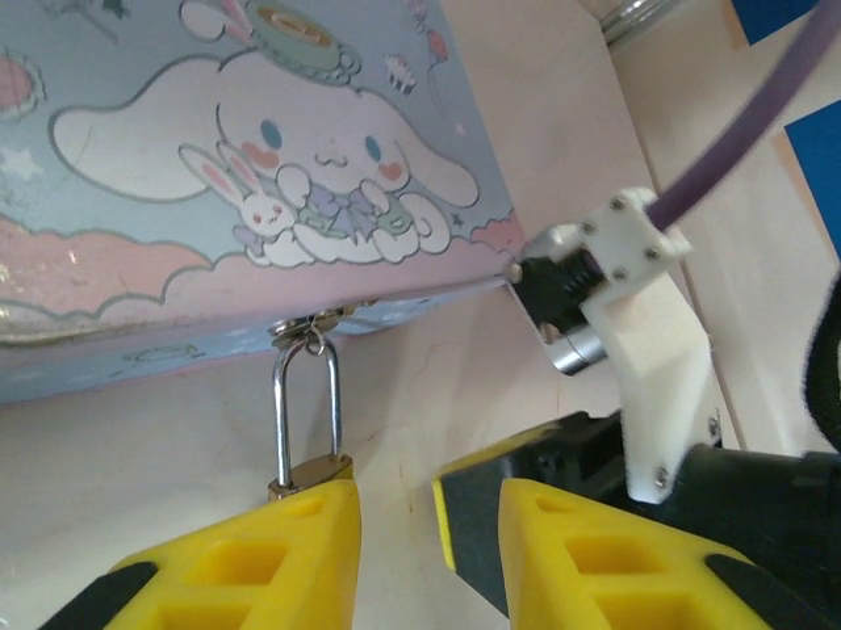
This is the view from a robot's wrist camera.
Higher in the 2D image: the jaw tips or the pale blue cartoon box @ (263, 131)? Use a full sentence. The pale blue cartoon box @ (263, 131) is higher in the 2D image.
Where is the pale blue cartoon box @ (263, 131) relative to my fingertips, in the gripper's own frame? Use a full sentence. The hand-frame displacement from the fingertips to the pale blue cartoon box @ (263, 131) is 41mm to the left, 57mm up and 65mm forward.
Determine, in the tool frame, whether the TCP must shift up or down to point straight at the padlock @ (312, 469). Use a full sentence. To aim directly at the padlock @ (312, 469), the end effector must shift, in its own frame, down.
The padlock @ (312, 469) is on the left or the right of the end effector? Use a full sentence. To grasp the padlock @ (312, 469), the jaws have to slide left.
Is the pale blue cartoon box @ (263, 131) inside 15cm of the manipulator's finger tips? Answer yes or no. Yes.
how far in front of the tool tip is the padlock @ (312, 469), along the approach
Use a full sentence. The forward offset of the padlock @ (312, 469) from the gripper's fingertips along the tool axis is 62mm.
